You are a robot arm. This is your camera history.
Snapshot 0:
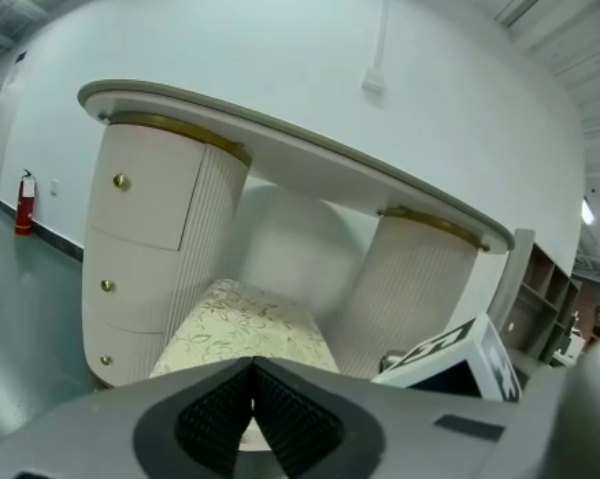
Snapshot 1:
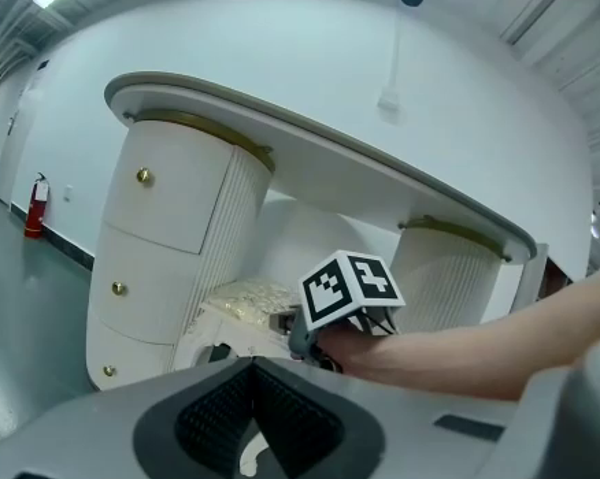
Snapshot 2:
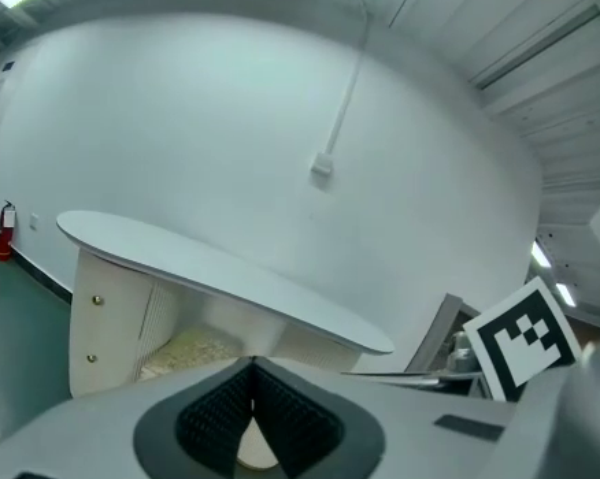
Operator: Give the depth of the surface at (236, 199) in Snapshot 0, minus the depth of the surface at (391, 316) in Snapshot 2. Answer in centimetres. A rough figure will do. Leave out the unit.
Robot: -61
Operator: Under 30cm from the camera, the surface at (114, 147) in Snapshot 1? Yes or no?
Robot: no
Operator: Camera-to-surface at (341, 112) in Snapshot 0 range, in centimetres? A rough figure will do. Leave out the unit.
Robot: 83
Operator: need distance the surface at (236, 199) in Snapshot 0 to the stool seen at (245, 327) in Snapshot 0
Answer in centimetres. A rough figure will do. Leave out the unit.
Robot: 33
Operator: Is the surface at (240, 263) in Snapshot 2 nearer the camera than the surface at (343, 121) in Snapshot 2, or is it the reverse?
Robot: surface at (240, 263) in Snapshot 2
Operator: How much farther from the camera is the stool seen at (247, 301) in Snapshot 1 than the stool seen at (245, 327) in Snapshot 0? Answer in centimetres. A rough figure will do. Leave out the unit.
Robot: 6
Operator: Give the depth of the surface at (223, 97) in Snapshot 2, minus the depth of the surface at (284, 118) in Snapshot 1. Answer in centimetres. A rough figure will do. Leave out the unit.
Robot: 61
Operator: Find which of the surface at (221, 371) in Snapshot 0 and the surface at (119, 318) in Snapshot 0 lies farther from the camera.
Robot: surface at (119, 318) in Snapshot 0
